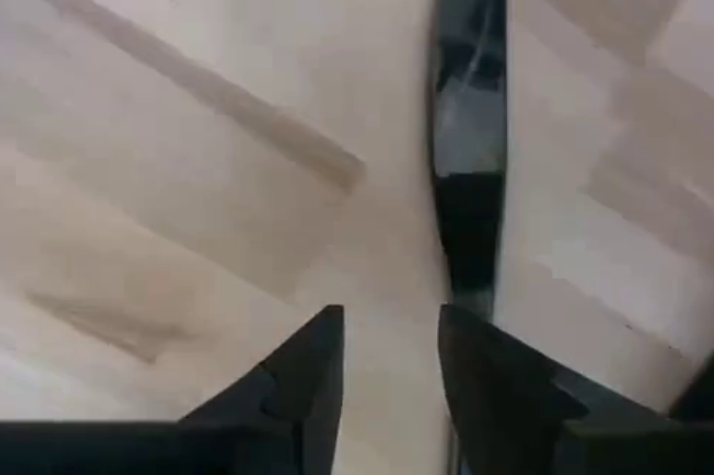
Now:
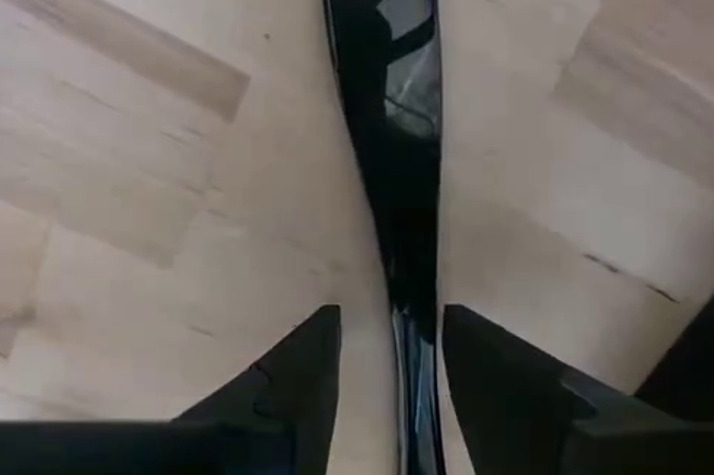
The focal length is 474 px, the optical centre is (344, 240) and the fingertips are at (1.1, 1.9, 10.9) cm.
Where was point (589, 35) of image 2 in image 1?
[615, 147]
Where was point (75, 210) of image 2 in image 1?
[225, 253]
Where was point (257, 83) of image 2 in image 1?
[370, 168]
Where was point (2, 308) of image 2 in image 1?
[157, 324]
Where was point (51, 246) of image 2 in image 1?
[204, 280]
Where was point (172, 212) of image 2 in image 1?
[294, 258]
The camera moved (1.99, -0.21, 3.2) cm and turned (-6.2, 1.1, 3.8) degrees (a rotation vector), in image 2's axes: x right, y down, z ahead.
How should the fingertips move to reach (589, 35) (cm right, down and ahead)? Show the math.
In image 1: (615, 147)
Lens distortion: small
Without the rotation = (615, 147) rotated by (6.2, -1.1, -3.8) degrees = (602, 76)
Disparity in y = 76 - 35 = 41 px
Pixels from centre = 76 - 240 = -164 px
Depth = (focal length · move down - pixels from centre · move ahead) / disparity = (474 · (-0.21) - (-164) · 3.2) / 41 = (-99.54 - (-524.8)) / 41 = 425.26 / 41 = 10.4 cm
Right of the camera = (x - centre x) · depth / focal length = (589 - 344) · 10.4 / 474 = 5.4 cm
Down from the camera = (y - centre y) · depth / focal length = (35 - 240) · 10.4 / 474 = -4.5 cm
From the fingertips = (right, down, depth) - fingertips = (5.4, -4.5, 10.4) - (1.1, 1.9, 10.9) = (4.3, -6.4, -0.5) cm
If I closed now, would that point be between the fingertips? no
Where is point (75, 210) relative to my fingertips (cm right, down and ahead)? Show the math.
In image 1: (225, 253)
Lens distortion: small
Without the rotation = (225, 253) rotated by (6.2, -1.1, -3.8) degrees = (214, 210)
Disparity in x = 214 - 75 = 139 px
Pixels from centre = 214 - 344 = -130 px
Depth = (focal length · move right - pixels from centre · move ahead) / disparity = (474 · 1.99 - (-130) · 3.2) / 139 = (943.26 - (-416)) / 139 = 1359.26 / 139 = 9.8 cm
Right of the camera = (x - centre x) · depth / focal length = (75 - 344) · 9.8 / 474 = -5.6 cm
Down from the camera = (y - centre y) · depth / focal length = (210 - 240) · 9.8 / 474 = -0.6 cm
From the fingertips = (right, down, depth) - fingertips = (-5.6, -0.6, 9.8) - (1.1, 1.9, 10.9) = (-6.7, -2.5, -1.1) cm
If I closed now, would that point be between the fingertips? no
